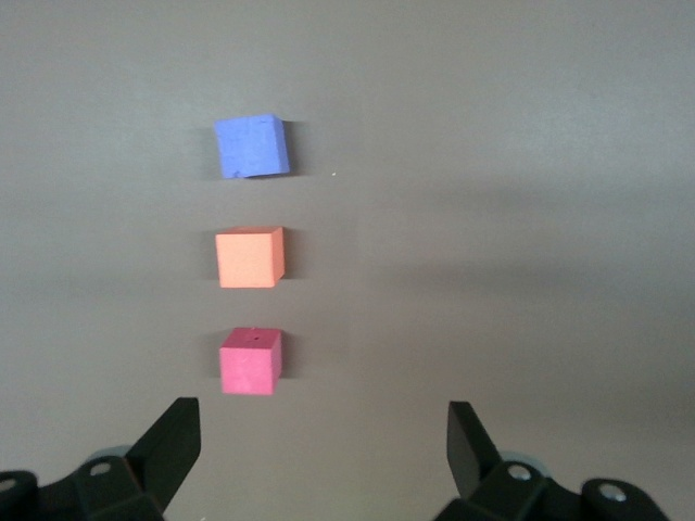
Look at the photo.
[INFO] the red-pink cube at column 252, row 352 - width: 2.8 in.
[INFO] the orange block at column 250, row 250 depth from viewpoint: 17.8 in.
